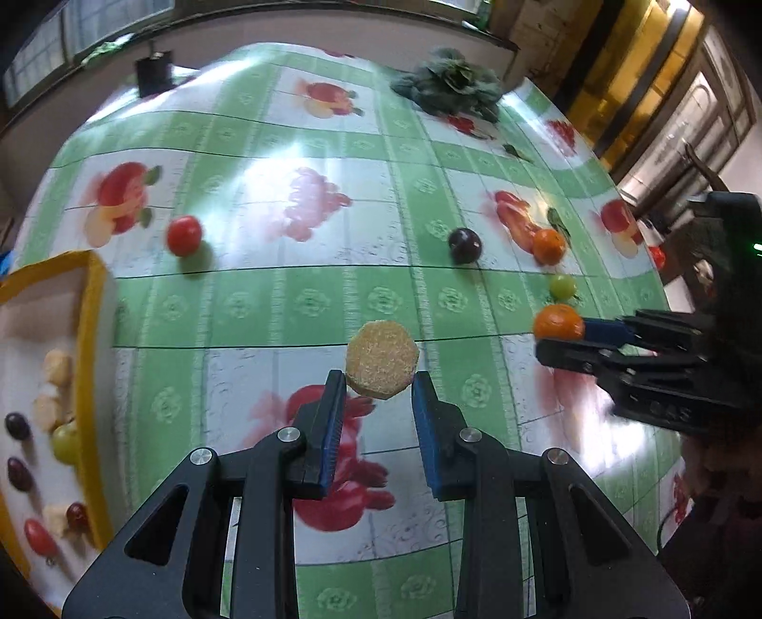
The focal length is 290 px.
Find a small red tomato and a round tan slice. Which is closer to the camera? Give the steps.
Small red tomato: pixel (184, 233), depth: about 17.2 cm
Round tan slice: pixel (382, 355), depth: about 11.8 cm
Compare the depths: 11.8 < 17.2
Closer: round tan slice
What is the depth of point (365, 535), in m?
0.131
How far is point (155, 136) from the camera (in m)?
0.194
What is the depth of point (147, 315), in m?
0.163
